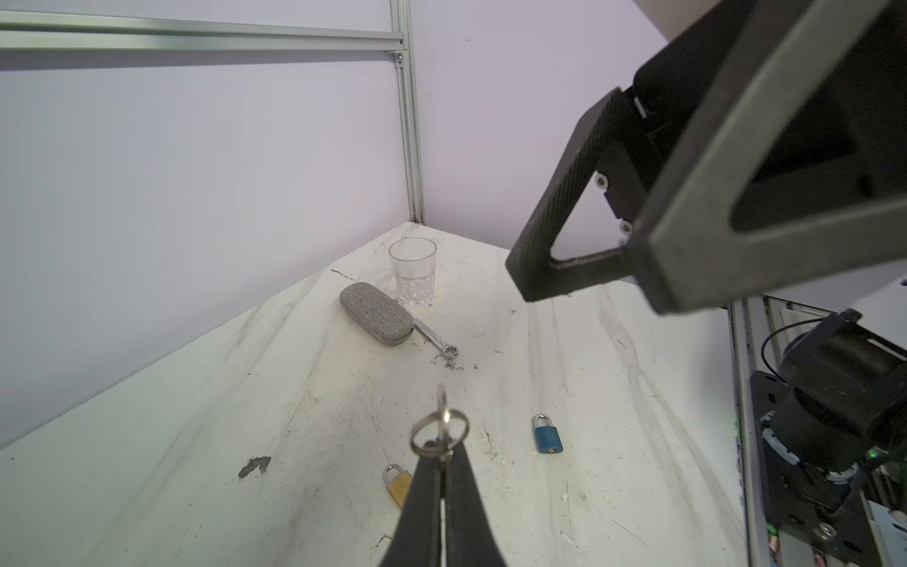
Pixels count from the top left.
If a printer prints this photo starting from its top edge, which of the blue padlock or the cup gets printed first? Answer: the cup
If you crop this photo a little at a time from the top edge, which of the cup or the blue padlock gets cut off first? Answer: the cup
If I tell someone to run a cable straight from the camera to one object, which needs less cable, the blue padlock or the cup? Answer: the blue padlock
